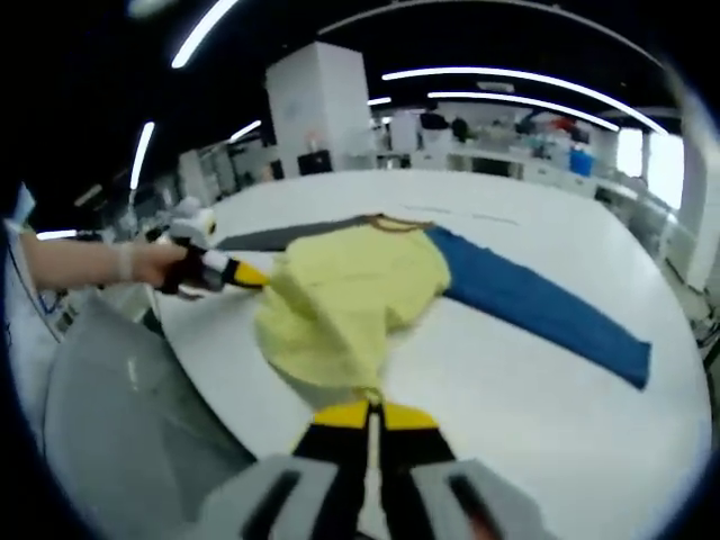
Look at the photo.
1. How far from the camera would you say the blue sleeve near (540,303) is?
approx. 23.8 centimeters
2. For this image, determine the depth of point (404,272).
approx. 32.1 centimeters
3. What depth would a depth sensor at the camera report for point (189,370)?
approx. 21.9 centimeters
4. Need depth of point (254,171) from the camera.
approx. 458.2 centimeters
5. Where along the depth axis is point (321,168), counting from the camera?
approx. 246.0 centimeters
6. What distance separates point (295,170) from the camera?
approx. 282.4 centimeters
7. I'd like the distance from the camera to point (240,362).
approx. 22.8 centimeters
